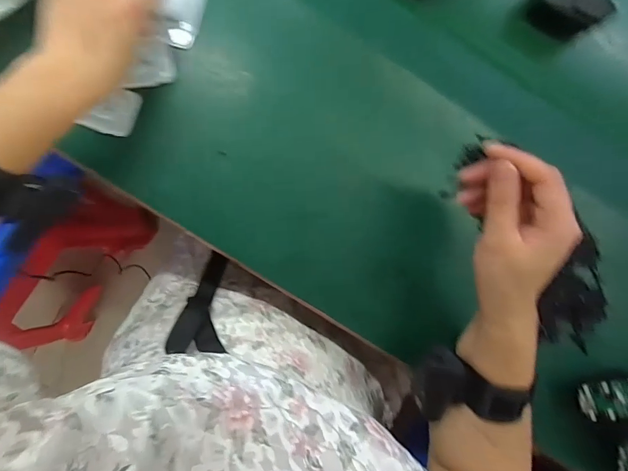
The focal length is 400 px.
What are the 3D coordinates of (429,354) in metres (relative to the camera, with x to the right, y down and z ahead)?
(0.094, 0.100, 0.349)

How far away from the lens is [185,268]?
19.38 inches

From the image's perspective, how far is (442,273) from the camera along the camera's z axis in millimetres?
401

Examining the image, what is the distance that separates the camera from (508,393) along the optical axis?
34.1cm

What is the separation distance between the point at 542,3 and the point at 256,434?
452mm

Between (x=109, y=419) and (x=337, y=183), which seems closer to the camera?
(x=109, y=419)

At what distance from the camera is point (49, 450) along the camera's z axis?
0.143m

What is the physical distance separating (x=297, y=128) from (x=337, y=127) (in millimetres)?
45

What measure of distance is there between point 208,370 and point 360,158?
0.906 ft

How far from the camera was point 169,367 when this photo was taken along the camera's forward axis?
0.753ft

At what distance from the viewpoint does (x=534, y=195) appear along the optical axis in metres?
0.298

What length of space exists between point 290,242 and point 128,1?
11.07 inches

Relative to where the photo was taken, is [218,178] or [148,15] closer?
[148,15]

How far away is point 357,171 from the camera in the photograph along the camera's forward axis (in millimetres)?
436

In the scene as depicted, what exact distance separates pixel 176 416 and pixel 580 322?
1.327 feet

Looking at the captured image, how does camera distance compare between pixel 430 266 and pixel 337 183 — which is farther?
pixel 337 183

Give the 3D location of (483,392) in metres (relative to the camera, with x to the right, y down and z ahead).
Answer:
(0.136, 0.129, 0.347)

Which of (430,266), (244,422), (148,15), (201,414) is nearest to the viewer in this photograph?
(201,414)

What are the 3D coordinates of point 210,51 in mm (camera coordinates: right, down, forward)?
(-114, -199, 417)

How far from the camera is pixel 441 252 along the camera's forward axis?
0.404m

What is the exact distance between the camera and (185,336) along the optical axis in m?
0.367

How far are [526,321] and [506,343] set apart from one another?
0.022 m

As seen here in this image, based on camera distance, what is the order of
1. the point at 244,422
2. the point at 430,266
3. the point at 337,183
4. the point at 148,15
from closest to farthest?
1. the point at 244,422
2. the point at 148,15
3. the point at 430,266
4. the point at 337,183
